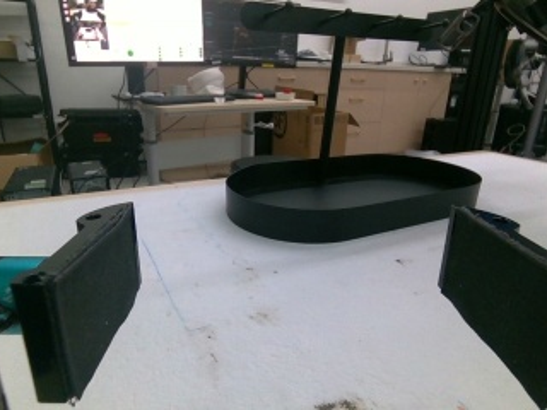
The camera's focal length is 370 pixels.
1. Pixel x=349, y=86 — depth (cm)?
244.7 cm
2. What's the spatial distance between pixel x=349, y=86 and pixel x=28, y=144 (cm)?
209.9 cm
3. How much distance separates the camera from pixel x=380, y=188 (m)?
0.500 m
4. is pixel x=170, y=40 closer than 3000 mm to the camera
yes
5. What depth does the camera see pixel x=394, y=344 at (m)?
0.210 m
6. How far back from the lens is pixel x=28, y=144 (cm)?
226.7 cm
